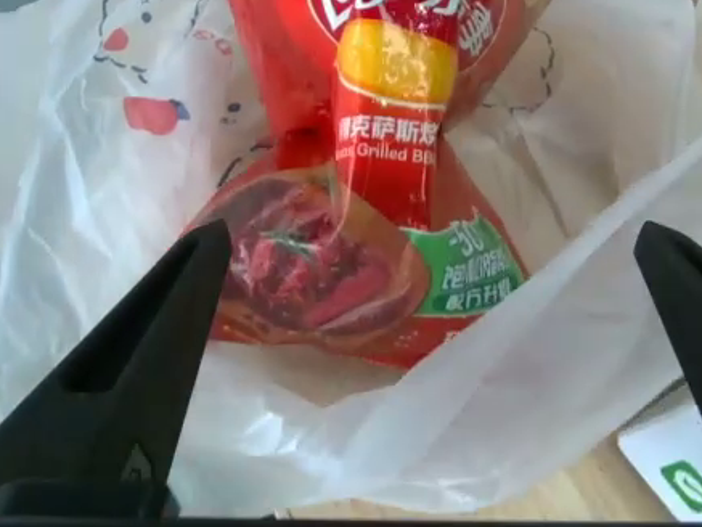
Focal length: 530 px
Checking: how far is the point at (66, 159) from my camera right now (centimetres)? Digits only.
21.5

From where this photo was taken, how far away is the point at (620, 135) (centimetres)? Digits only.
25.2

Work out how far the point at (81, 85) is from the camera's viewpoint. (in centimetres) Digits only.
22.0

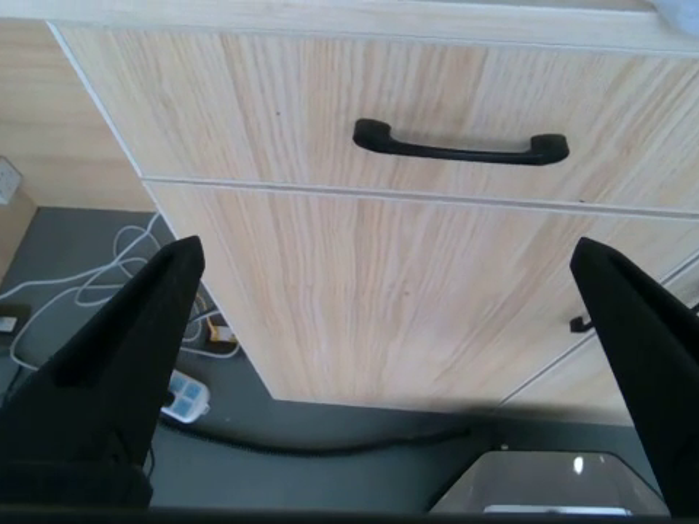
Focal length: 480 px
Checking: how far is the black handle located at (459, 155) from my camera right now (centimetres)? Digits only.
29.8

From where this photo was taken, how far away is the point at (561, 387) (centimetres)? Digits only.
77.1

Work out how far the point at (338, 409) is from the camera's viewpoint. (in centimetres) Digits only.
99.2

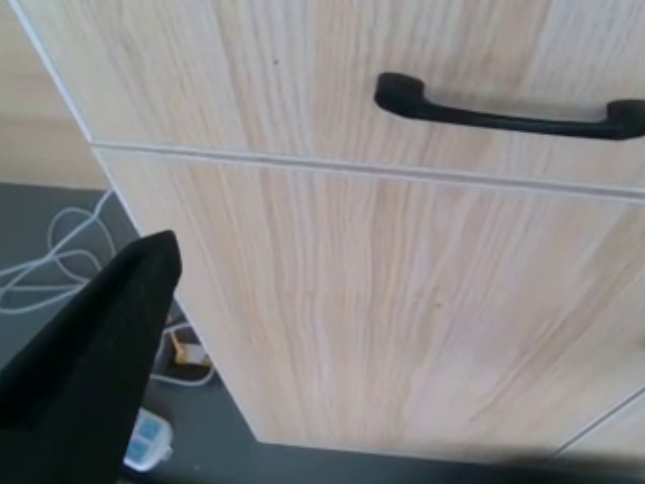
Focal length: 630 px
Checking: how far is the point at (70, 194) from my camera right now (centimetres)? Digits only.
117.1

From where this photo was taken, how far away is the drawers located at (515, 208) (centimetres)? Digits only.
37.7

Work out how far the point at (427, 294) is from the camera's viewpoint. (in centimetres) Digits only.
48.4

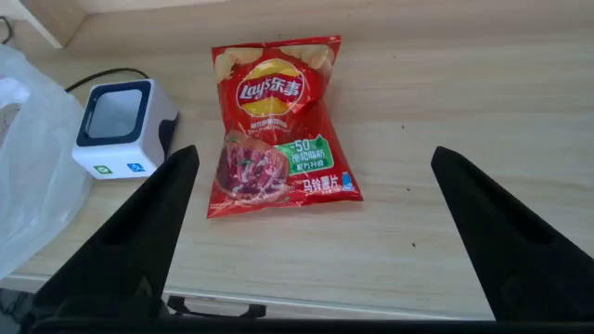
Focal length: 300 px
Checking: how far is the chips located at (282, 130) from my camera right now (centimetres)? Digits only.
33.8

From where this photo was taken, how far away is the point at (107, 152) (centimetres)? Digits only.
33.8

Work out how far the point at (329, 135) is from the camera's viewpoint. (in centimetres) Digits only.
34.2

